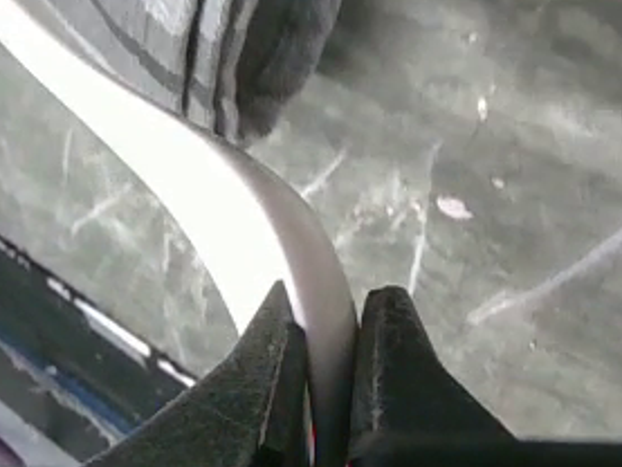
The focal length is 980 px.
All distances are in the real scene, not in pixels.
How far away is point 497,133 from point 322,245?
66mm

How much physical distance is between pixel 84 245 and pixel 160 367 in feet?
0.17

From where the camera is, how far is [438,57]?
0.619 ft

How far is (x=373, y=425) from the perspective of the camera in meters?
0.09

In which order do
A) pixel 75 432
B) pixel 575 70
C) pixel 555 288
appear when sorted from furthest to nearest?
pixel 75 432 → pixel 555 288 → pixel 575 70

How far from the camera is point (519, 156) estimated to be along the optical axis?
7.51 inches

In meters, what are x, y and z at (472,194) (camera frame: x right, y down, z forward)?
(0.034, -0.008, 0.205)

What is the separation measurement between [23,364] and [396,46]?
26.9 centimetres

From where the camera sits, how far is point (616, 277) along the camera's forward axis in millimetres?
193

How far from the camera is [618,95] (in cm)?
16.9

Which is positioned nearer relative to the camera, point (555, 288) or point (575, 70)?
point (575, 70)

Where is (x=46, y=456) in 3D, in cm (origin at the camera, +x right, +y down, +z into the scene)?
(-12.1, 10.3, 46.7)

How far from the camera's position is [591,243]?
19.2 centimetres

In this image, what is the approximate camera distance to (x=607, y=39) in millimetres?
163

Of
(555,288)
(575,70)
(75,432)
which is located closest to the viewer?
(575,70)

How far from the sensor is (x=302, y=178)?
0.779 feet

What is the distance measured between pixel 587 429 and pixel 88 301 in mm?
192

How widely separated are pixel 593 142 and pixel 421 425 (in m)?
0.11

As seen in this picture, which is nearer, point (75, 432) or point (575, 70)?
point (575, 70)

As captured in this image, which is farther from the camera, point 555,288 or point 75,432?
point 75,432

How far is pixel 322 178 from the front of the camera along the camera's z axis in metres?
0.23

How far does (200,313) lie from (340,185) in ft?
0.31

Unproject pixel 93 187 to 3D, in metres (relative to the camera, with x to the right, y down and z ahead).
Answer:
(-0.066, -0.014, 0.302)
